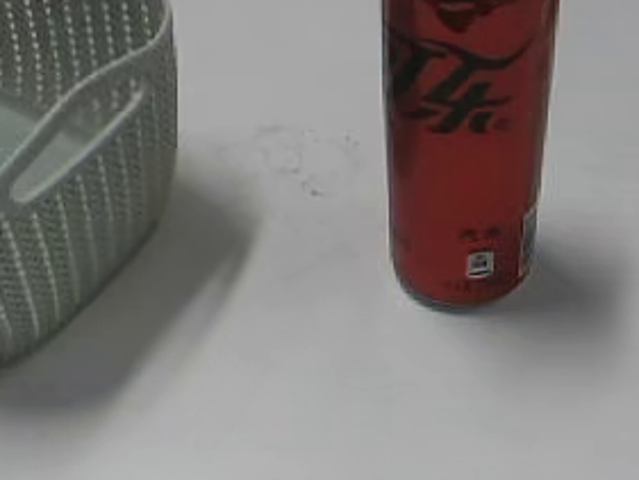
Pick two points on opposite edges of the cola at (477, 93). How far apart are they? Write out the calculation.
Actual span ≈ 5.3 cm
Opposite edges: (383, 93), (549, 93)
Span in the image = 549 - 383 = 166 px
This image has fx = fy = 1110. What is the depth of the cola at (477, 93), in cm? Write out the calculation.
Distance from the camera = focal length * actual span / span in the image = 1110 * 5.3 / 166 = 35.4 cm
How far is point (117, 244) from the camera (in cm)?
39.8
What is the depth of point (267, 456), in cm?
37.7
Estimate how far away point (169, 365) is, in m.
0.401
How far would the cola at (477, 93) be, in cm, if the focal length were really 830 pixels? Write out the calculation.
Distance from the camera = focal length * actual span / span in the image = 830 * 5.3 / 166 = 26.5 cm
